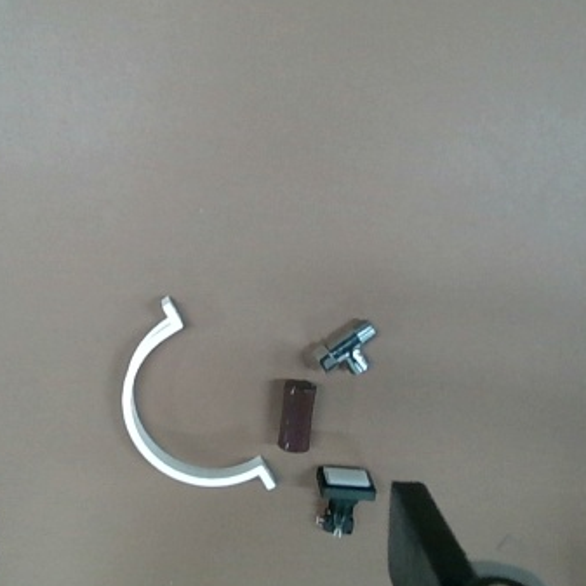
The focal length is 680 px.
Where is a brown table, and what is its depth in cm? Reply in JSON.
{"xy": [193, 66], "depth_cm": 58.1}
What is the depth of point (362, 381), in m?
0.628
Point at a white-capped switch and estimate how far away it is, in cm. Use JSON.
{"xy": [343, 491], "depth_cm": 60.9}
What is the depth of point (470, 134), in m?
0.604
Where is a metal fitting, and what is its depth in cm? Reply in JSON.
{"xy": [346, 346], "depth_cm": 60.6}
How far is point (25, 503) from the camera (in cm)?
62.5
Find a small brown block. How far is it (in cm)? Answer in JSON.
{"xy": [294, 412], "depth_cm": 60.6}
